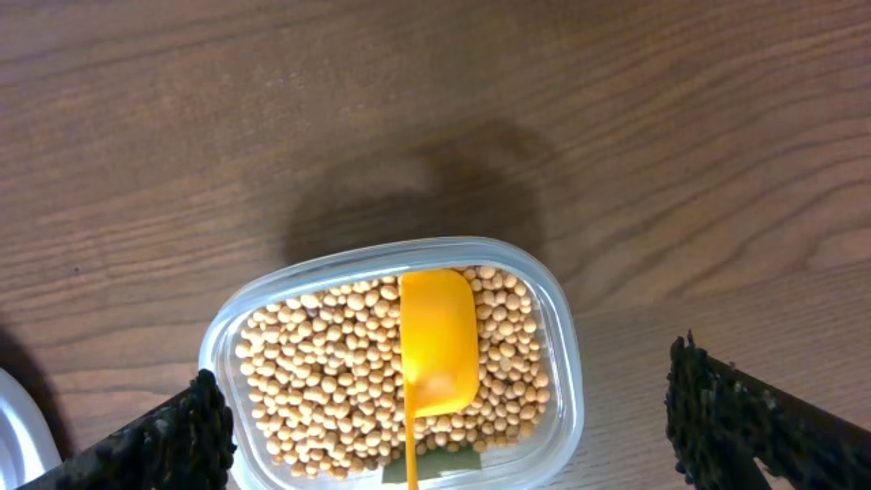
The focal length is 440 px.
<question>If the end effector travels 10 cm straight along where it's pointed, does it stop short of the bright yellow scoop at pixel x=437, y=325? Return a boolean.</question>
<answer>False</answer>
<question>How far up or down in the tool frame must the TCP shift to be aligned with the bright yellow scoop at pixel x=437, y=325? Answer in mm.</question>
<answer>Down: 40 mm.</answer>
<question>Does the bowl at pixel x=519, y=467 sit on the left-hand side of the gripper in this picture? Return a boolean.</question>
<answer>False</answer>
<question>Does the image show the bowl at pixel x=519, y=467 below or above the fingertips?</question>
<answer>Below.</answer>
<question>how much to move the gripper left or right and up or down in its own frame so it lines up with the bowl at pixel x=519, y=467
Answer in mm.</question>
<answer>Right: 40 mm; down: 105 mm.</answer>
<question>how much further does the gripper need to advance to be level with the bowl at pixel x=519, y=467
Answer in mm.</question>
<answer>Approx. 68 mm.</answer>
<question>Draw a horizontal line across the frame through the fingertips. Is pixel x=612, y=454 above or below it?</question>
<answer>Below.</answer>
